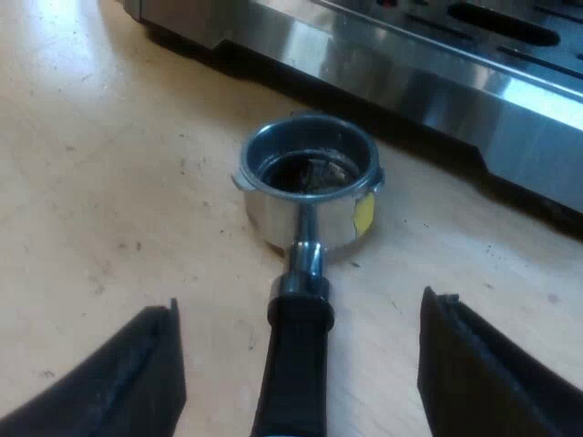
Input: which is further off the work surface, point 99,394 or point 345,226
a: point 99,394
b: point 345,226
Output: a
